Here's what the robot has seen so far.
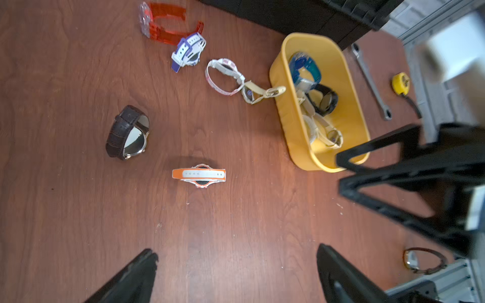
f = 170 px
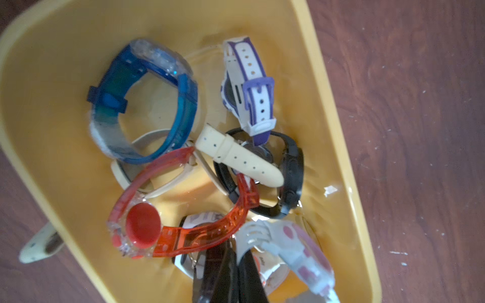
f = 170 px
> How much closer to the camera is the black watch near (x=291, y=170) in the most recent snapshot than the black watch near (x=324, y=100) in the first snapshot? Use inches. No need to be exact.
10 inches.
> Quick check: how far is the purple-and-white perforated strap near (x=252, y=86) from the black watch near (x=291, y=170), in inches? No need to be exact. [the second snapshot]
Approximately 2 inches.
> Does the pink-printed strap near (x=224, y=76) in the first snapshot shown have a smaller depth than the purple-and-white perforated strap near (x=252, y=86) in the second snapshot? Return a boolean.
False
